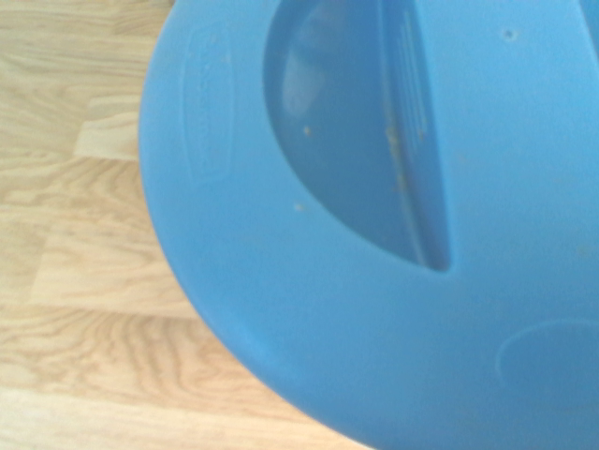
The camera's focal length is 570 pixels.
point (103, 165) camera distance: 42.3cm
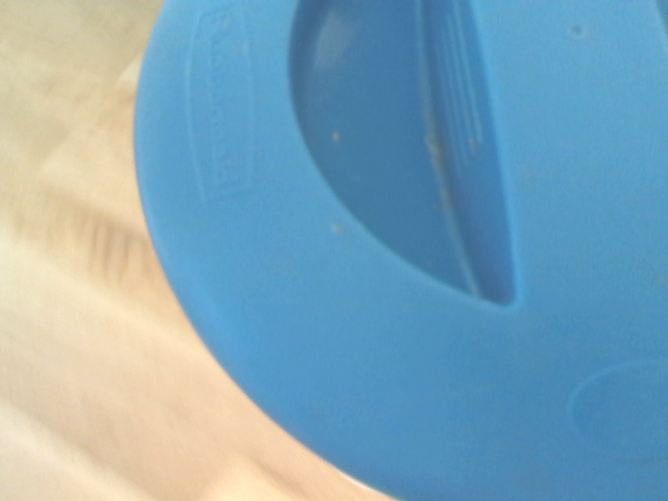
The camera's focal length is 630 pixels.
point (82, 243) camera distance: 47.6cm
